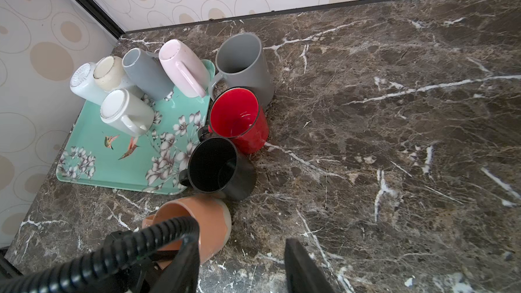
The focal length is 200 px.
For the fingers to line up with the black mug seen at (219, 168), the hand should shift four centimetres to the left.
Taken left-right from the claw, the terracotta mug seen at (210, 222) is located four centimetres to the left.
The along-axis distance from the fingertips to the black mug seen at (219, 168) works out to twenty-four centimetres.
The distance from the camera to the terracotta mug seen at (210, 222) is twenty-eight centimetres.
